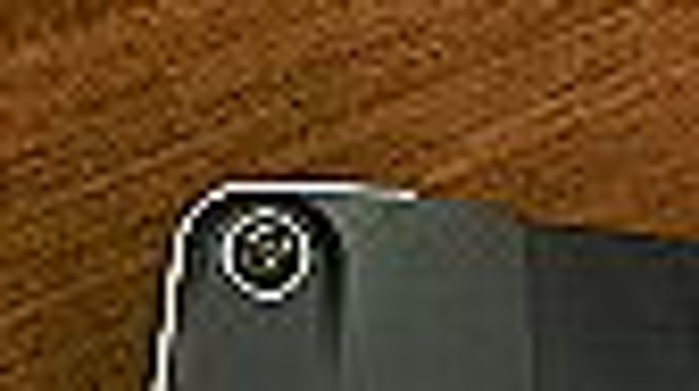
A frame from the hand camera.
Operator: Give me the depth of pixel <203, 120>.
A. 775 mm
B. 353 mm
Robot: A. 775 mm
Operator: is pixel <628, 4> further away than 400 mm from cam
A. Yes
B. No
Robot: A. Yes
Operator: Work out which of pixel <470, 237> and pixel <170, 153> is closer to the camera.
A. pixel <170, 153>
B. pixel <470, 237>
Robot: B. pixel <470, 237>
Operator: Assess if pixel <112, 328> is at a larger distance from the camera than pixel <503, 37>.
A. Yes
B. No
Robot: B. No
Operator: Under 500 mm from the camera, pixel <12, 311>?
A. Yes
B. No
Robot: B. No
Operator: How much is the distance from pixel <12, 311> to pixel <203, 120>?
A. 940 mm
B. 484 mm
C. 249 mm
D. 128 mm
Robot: C. 249 mm
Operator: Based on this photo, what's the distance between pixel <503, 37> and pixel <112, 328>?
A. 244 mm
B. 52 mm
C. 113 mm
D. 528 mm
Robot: D. 528 mm
